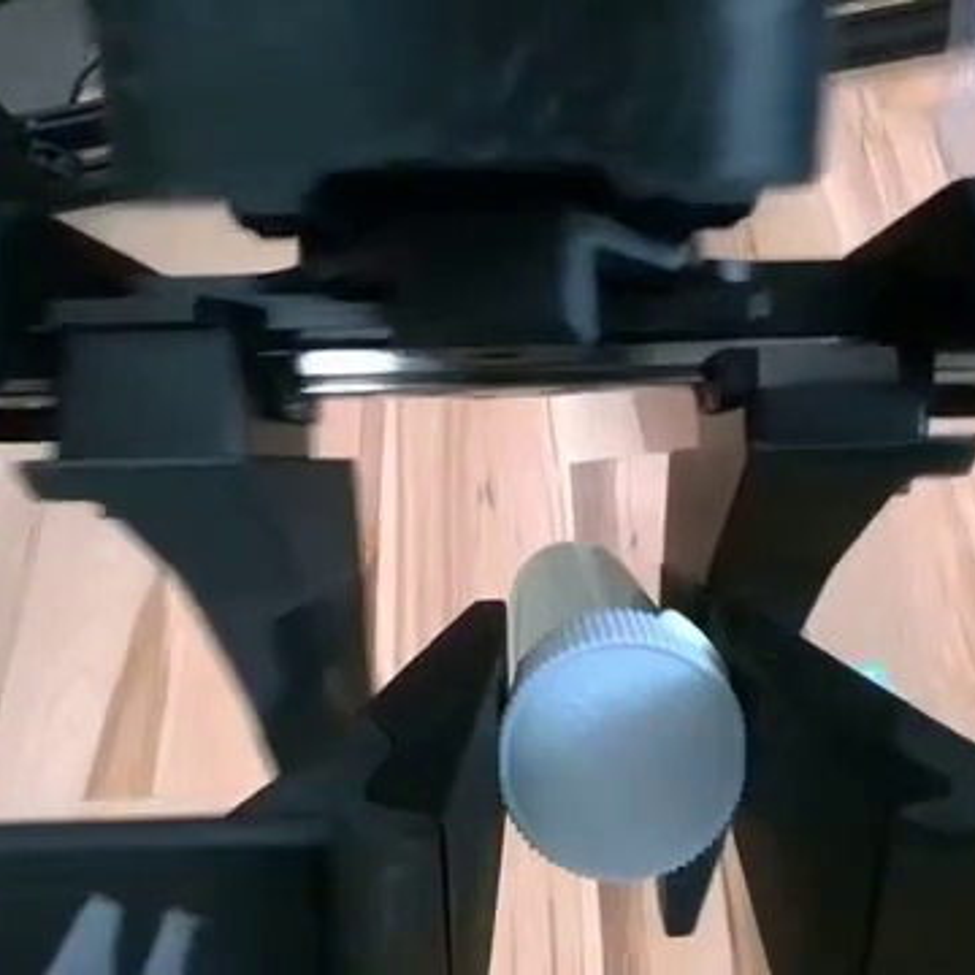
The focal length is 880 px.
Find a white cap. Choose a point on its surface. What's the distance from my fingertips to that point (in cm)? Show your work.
Where the fingertips would meet: pixel (618, 635), depth ≈ 10.9 cm
White cap: pixel (621, 729), depth ≈ 8.6 cm
Ahead = object depth - fingertip depth = 8.6 - 10.9 = -2.3 cm
Right of the fingertips ≈ -0.2 cm
Down from the fingertips ≈ 0.5 cm
Straight-line distance = √(ahead² + right² + down²) = √((-2.3)² + (-0.2)² + 0.5²) = 2.4 cm
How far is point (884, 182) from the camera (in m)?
0.431
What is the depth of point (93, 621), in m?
0.400
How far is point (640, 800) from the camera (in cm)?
8.6
